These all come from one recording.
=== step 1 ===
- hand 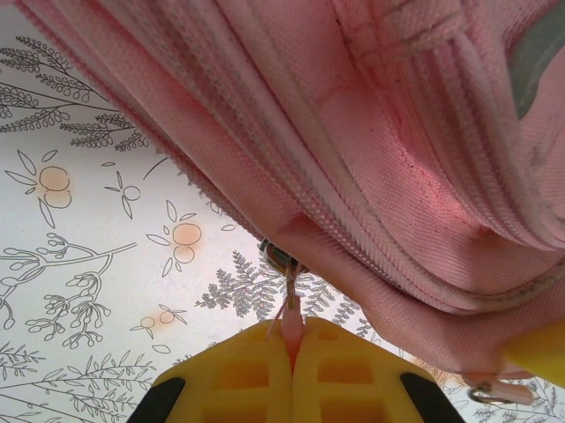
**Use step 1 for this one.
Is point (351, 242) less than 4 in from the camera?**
Yes

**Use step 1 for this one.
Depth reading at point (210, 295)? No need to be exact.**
7 in

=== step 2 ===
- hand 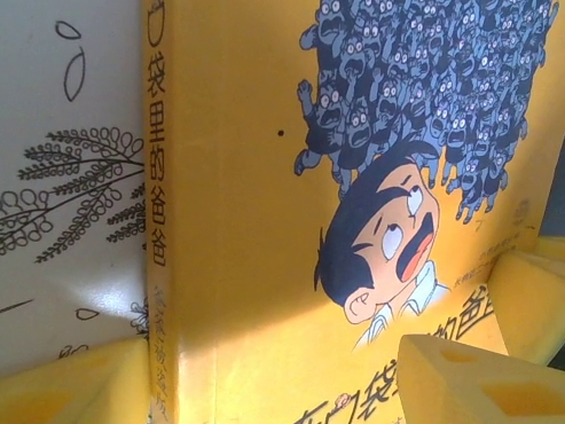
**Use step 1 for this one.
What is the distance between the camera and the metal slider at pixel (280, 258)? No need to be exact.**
3 in

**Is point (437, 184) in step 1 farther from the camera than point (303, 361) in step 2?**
No

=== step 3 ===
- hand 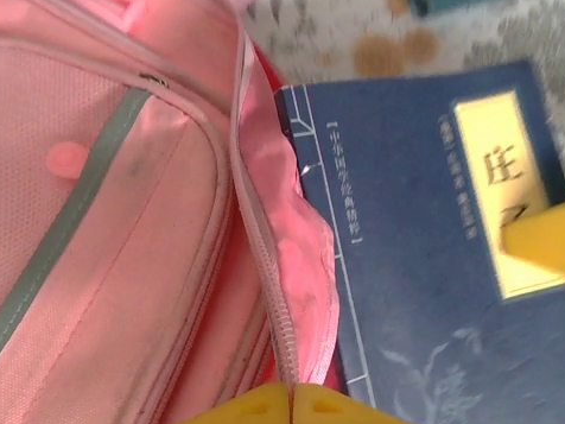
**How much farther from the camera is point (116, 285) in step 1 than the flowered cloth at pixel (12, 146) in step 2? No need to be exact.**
4 in

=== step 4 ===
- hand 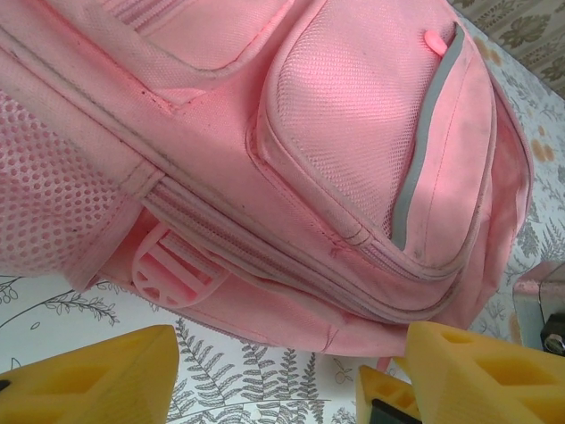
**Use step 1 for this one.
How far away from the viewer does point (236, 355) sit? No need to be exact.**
3 in

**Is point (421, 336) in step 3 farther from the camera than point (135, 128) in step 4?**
Yes

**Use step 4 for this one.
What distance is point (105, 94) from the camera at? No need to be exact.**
4 in

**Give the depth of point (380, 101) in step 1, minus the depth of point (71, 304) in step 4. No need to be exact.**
-4 in

